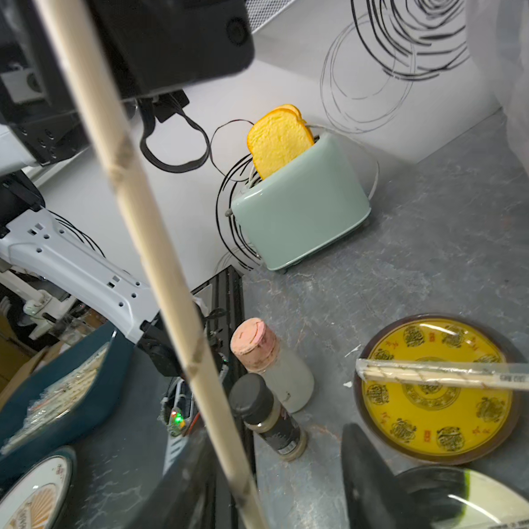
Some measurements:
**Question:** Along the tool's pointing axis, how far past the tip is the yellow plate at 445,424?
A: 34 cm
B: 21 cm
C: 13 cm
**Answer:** C

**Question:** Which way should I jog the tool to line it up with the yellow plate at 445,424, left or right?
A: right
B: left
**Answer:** A

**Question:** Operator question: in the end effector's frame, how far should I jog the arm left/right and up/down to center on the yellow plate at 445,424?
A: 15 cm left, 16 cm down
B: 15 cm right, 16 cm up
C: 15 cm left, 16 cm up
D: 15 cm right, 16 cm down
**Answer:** D

